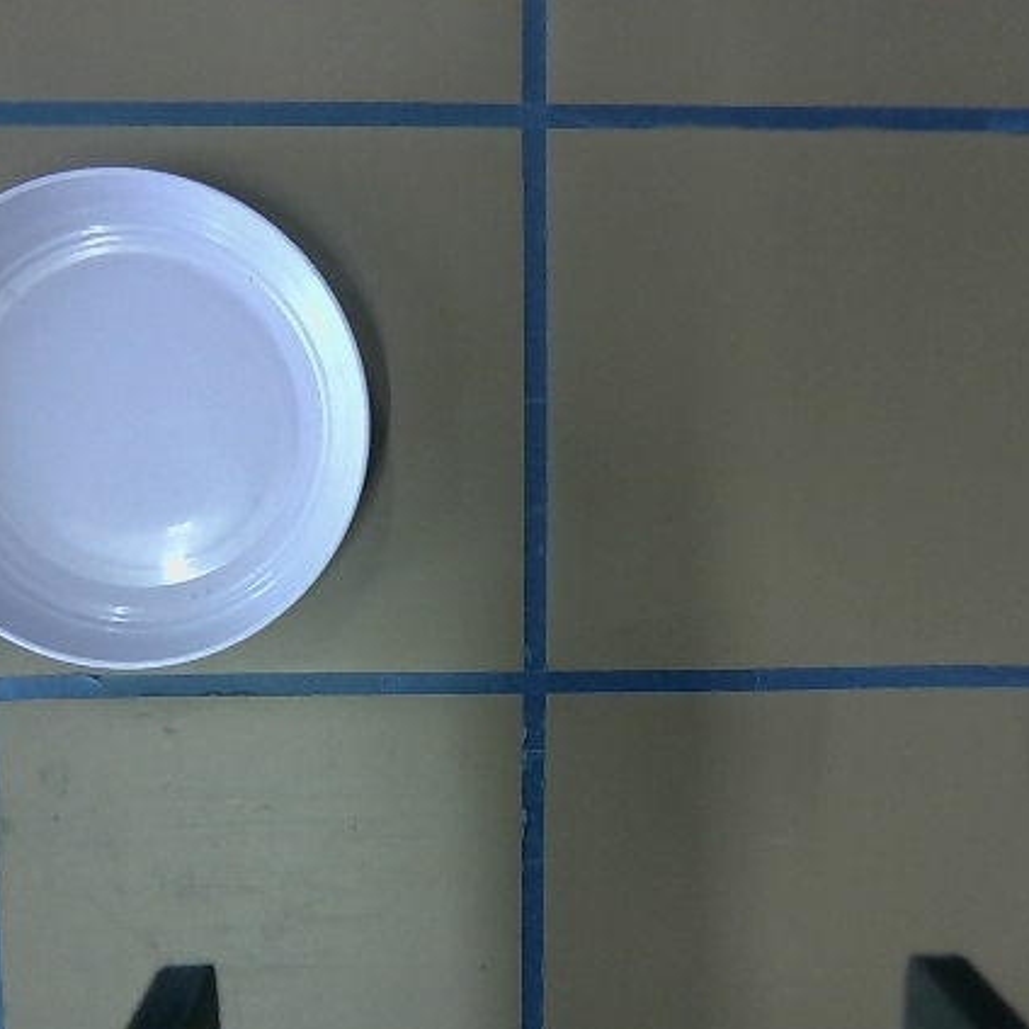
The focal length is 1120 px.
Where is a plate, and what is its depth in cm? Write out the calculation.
Location: (122, 384)
Endpoints: (118, 168), (118, 666)
Apparent size = 666 - 168 = 498 px
Real size ≈ 19.9 cm
Distance from the camera = focal length · real size / apparent size = 1120 · 19.9 / 498 = 44.8 cm
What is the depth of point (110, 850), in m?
0.492
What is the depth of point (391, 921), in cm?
49.8
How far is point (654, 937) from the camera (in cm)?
50.3
